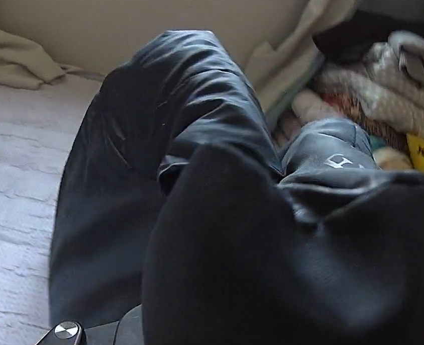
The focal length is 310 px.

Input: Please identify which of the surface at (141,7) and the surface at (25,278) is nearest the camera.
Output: the surface at (25,278)
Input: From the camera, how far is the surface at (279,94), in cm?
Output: about 85.0 centimetres
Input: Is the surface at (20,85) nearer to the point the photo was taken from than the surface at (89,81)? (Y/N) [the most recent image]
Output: Y
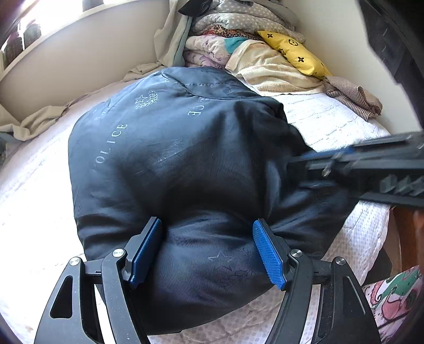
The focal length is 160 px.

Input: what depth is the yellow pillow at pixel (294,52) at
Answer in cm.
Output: about 40.9 centimetres
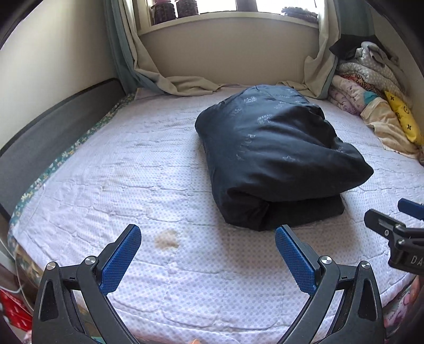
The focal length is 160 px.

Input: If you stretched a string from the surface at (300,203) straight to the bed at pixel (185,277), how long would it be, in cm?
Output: about 19.1 centimetres
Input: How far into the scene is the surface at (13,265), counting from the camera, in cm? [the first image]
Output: about 30.7 centimetres
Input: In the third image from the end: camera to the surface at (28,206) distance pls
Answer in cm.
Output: about 40.4 centimetres
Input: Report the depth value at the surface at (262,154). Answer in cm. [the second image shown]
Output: about 12.3 centimetres
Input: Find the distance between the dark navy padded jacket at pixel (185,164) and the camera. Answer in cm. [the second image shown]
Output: about 11.5 centimetres
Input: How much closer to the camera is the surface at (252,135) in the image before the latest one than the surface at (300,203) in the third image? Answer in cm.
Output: 8.6 centimetres
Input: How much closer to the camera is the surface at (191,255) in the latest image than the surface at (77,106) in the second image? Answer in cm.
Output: 35.6 centimetres
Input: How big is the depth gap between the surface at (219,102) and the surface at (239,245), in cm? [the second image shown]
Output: about 3.7 centimetres
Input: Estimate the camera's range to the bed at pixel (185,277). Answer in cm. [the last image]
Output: about 17.8 centimetres
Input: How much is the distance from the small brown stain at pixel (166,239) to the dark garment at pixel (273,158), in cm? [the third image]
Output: about 18.1 centimetres
